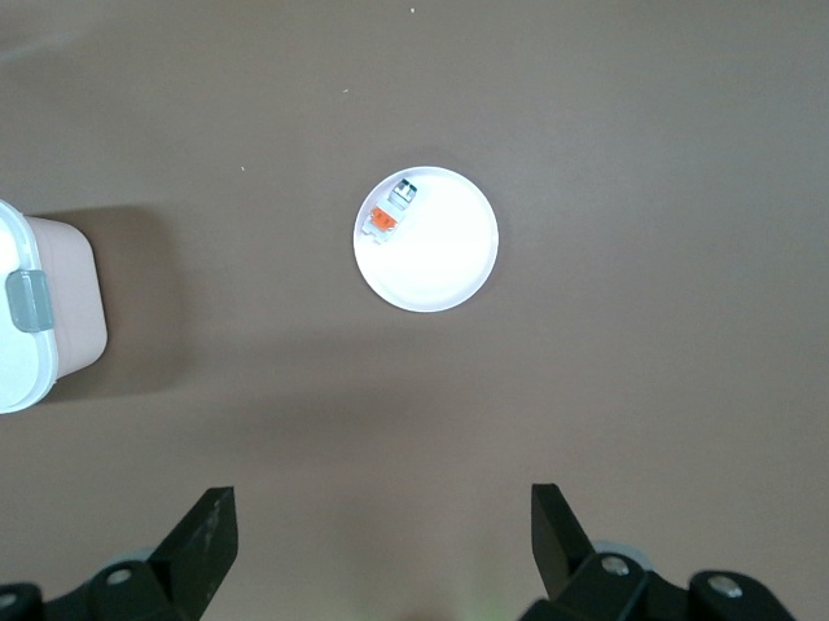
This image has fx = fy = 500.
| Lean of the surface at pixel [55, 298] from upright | 21 degrees |
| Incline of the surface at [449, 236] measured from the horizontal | 3 degrees |
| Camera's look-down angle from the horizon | 83 degrees |
